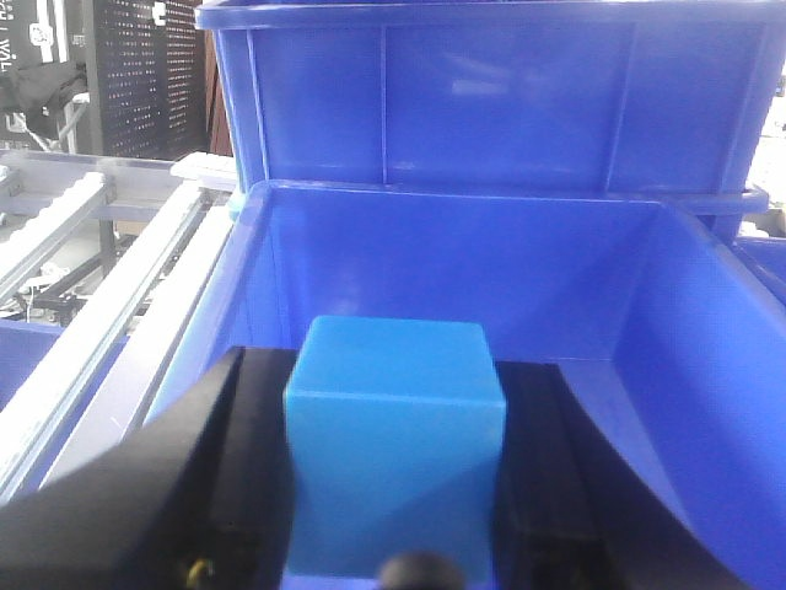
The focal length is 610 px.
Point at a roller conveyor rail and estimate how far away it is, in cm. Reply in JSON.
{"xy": [111, 283], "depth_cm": 68.3}
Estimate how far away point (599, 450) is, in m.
0.088
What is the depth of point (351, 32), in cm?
44.5
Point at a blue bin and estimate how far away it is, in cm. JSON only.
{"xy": [688, 321], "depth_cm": 43.6}
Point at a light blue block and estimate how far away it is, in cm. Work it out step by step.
Position in the image: (393, 456)
Endpoints: (384, 560), (401, 319)
Span in pixels = sqrt((401 - 384)^2 + (560 - 319)^2) = 242 px
Real span ≈ 4.1 cm
Distance = focal length * real span / span in pixels = 610 * 4.1 / 242 = 10.3 cm
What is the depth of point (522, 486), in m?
0.081
